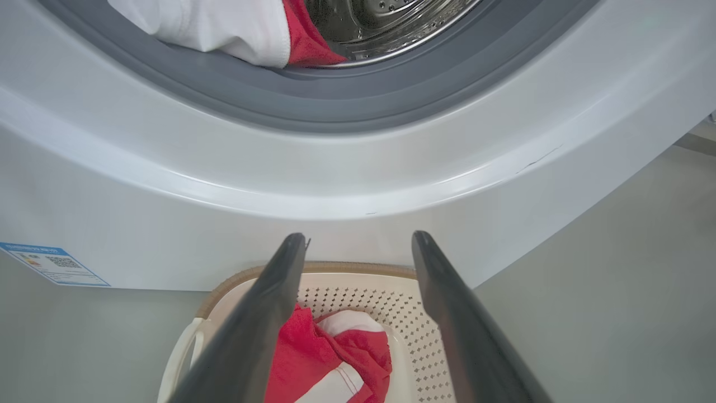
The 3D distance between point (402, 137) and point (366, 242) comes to 0.124 meters.
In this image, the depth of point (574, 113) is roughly 0.176 meters.
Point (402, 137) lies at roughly 0.198 meters from the camera.
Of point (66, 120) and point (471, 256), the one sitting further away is point (471, 256).
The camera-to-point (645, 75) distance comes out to 0.153 meters.
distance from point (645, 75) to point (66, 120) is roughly 0.390 meters
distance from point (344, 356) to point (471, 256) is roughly 0.206 meters
